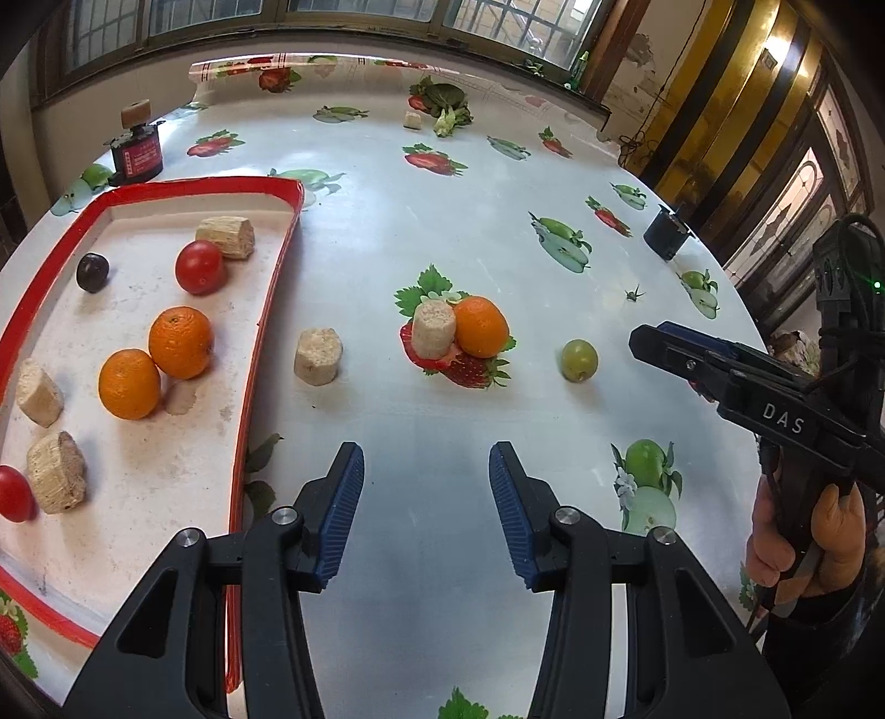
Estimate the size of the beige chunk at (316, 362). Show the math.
Physical span ~ 2.8 cm
Edges: (313, 384), (323, 328)
Apparent span = sqrt((323 - 313)**2 + (384 - 328)**2) = 57 px
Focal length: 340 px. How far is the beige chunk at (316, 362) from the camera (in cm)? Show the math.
Distance = focal length * physical span / apparent span = 340 * 2.8 / 57 = 16.7 cm
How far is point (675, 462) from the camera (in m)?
0.199
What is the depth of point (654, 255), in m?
0.390
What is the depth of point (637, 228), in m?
0.431
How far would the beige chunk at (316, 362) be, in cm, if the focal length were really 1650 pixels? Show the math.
Distance = focal length * physical span / apparent span = 1650 * 2.8 / 57 = 81.1 cm
